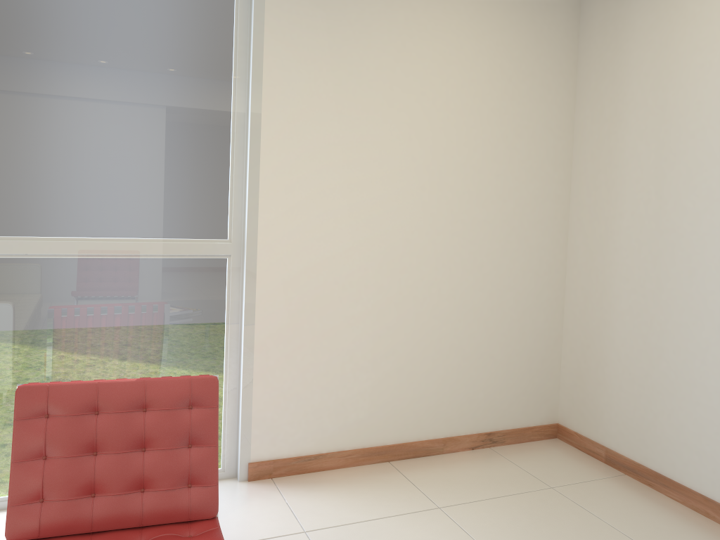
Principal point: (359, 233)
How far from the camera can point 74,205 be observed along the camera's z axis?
2.96 meters

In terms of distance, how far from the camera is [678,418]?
3268mm

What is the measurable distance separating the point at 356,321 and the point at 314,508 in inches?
38.6

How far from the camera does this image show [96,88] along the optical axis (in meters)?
2.96

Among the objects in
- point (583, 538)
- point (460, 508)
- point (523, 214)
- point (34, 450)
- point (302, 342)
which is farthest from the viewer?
point (523, 214)

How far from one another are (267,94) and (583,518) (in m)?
2.64

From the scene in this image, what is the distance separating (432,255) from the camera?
3.66 m

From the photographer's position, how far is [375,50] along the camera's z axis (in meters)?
3.44

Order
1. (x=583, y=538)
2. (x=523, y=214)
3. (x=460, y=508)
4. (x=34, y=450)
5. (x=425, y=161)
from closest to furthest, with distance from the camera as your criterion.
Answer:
(x=34, y=450) → (x=583, y=538) → (x=460, y=508) → (x=425, y=161) → (x=523, y=214)

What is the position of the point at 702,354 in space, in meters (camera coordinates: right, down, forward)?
(1.73, 0.61, 3.15)

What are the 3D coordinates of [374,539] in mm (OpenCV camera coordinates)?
(64, 1364, 2772)

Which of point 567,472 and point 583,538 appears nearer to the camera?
point 583,538

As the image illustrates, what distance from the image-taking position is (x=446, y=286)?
371 centimetres

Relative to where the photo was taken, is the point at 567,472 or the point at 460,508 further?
the point at 567,472

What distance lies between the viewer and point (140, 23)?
3.02 m

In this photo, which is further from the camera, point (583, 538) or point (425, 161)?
point (425, 161)

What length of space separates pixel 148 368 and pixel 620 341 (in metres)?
2.64

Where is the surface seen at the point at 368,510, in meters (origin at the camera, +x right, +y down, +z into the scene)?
(0.04, 1.35, 3.04)

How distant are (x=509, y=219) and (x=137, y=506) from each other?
2615 millimetres

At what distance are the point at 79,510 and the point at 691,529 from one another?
272 cm

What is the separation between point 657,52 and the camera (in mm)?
3433

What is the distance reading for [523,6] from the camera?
3.81 meters

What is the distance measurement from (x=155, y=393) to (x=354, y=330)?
1.41 metres
